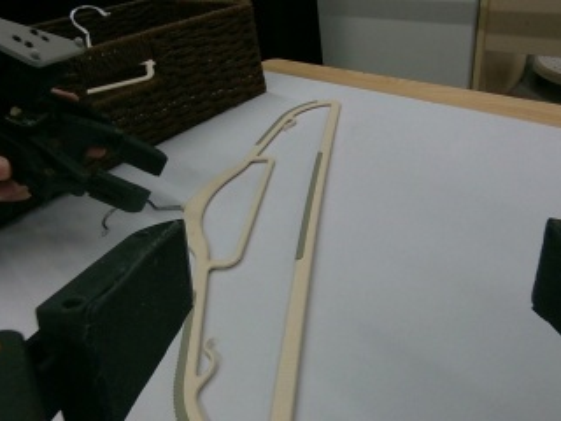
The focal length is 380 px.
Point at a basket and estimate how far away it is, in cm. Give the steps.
Location: (195, 35)
Endpoints: (60, 86), (259, 53)
Size in the image = √((259 - 60)² + (86 - 53)²) = 202 px
Physical size ≈ 24.0 cm
Distance from the camera = focal length × physical size / size in the image = 380 × 24.0 / 202 = 45.1 cm
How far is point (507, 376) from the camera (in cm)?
19.7
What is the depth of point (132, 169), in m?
0.423
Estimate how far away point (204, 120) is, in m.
0.492
